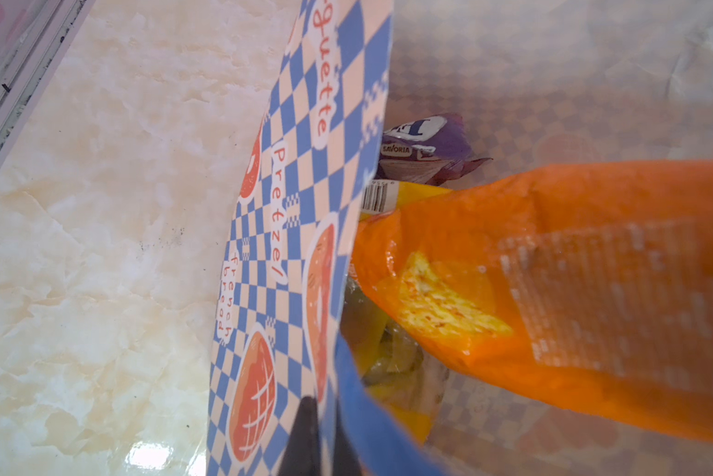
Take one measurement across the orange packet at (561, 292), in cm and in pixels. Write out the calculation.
Physical span ≈ 7.3 cm
Opposite edges: (561, 165), (561, 407)
Span in the image = 407 − 165 = 242 px
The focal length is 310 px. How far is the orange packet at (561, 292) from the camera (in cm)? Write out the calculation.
Depth = focal length × physical span ÷ span in the image = 310 × 7.3 ÷ 242 = 9.4 cm
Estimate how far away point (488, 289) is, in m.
0.099
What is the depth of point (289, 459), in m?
0.069
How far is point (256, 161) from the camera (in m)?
0.161
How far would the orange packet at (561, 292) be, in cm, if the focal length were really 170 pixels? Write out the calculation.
Depth = focal length × physical span ÷ span in the image = 170 × 7.3 ÷ 242 = 5.1 cm
